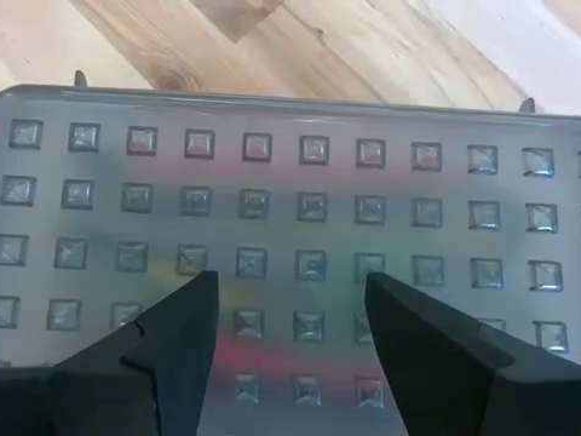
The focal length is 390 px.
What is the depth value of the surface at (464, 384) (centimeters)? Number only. 6.7
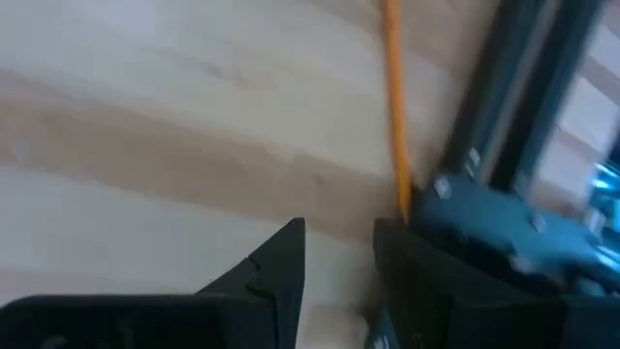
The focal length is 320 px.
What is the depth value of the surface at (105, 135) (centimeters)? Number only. 13.8
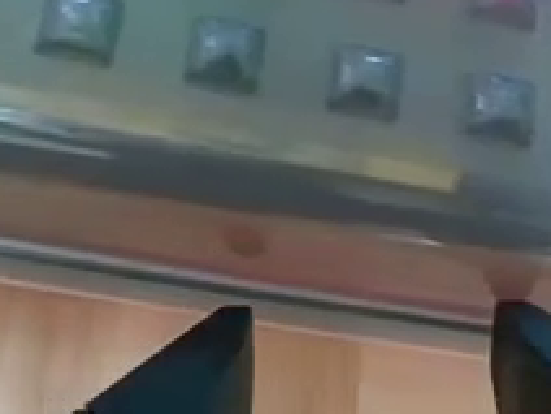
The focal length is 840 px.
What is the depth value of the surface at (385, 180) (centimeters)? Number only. 9.8
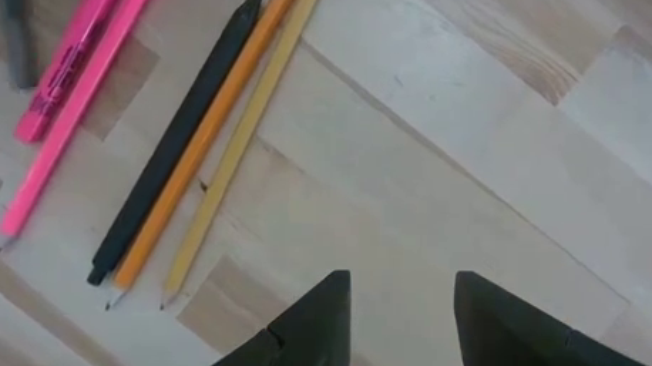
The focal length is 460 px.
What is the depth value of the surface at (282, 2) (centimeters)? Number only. 20.0
